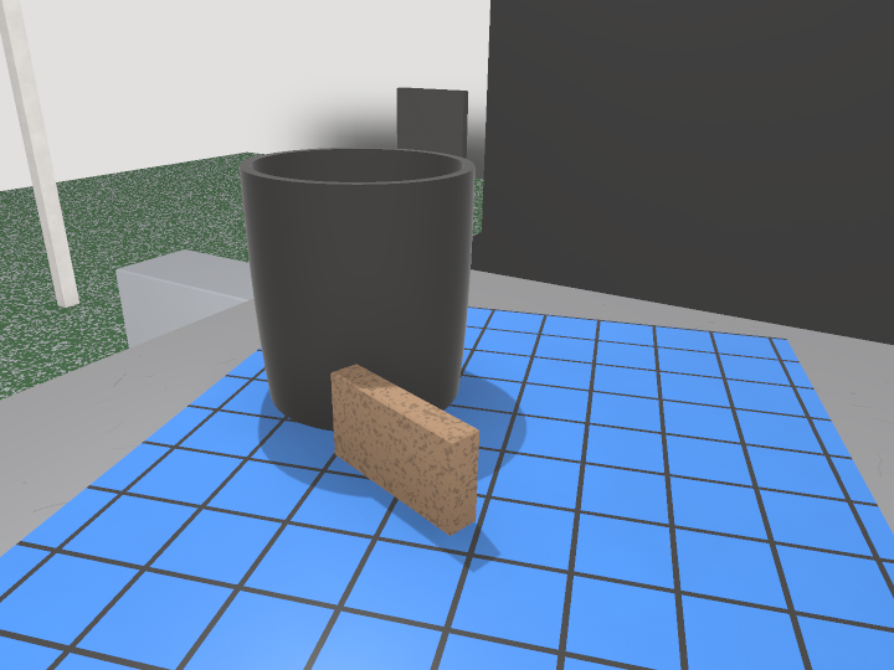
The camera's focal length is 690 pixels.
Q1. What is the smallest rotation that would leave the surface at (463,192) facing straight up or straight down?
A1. 90 deg

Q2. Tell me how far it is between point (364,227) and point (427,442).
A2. 0.088 m

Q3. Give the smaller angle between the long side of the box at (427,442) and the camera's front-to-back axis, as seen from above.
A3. 43 deg

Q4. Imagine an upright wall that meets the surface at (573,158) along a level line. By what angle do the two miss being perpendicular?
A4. 90 deg

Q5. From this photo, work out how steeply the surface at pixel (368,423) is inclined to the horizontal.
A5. 90 deg

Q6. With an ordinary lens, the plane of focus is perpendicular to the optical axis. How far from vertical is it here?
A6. 23 deg

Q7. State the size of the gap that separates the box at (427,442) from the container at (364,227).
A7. 0.007 m

